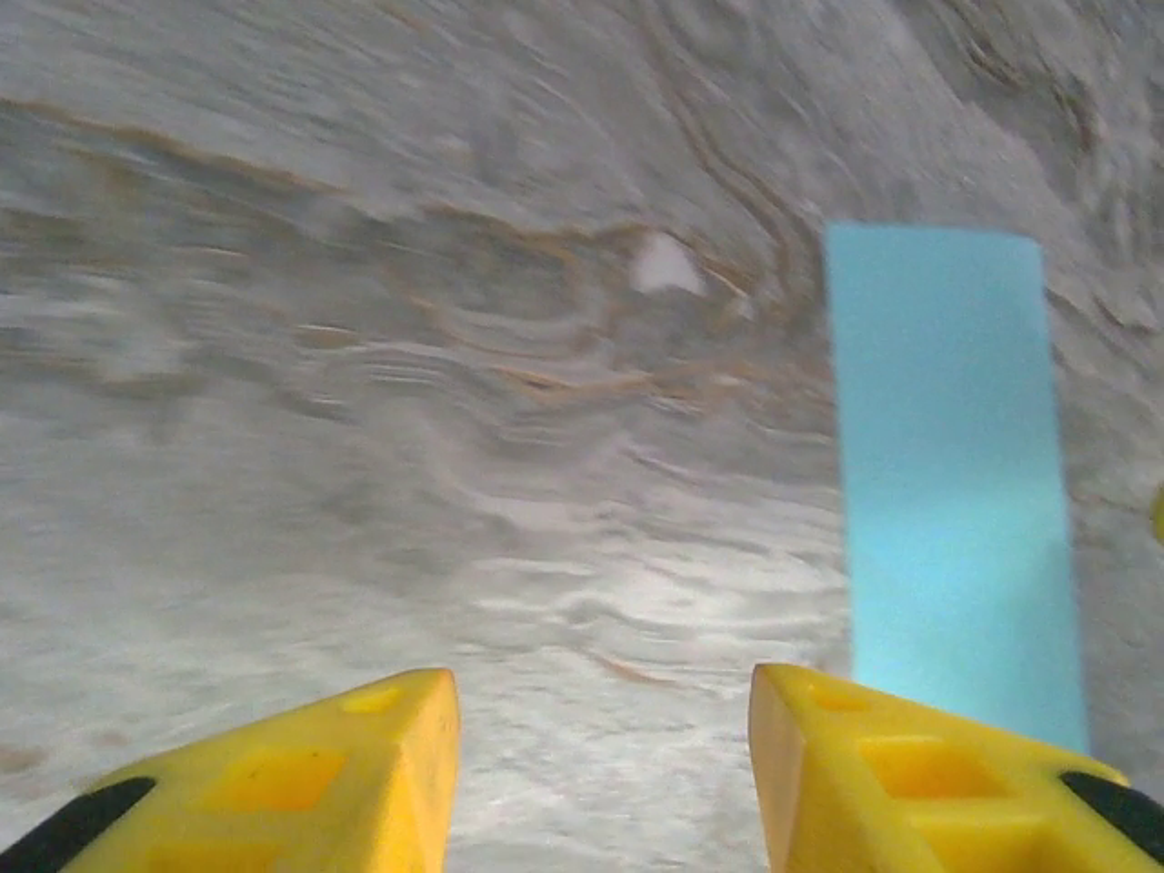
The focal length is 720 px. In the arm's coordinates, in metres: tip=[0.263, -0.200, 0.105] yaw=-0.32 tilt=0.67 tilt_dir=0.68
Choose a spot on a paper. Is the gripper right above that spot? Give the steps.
Paper: at (946, 473)
Where the gripper would land: (457, 614)
Offset right in the image ≈ 0.165 m
Offset up in the image ≈ 0.037 m
Image right, in the arm's axes = (cos(yaw), sin(yaw)) = (cos(-0.32), sin(-0.32)) = (0.949, -0.315)
Image up, in the arm's axes = (-sin(yaw), cos(yaw)) = (0.315, 0.949)
Move = offset right × image right + offset up × image up = 0.165 × (0.949, -0.315) + 0.037 × (0.315, 0.949) = (0.168, -0.017) m
Goal = tip + move = (0.263, -0.200) + (0.168, -0.017) = (0.431, -0.217) m
Length of the move = √(0.168² + (-0.017)²) = 0.169 m
Lined up (within 0.02 m)? 0.169 ≥ 0.02, so no
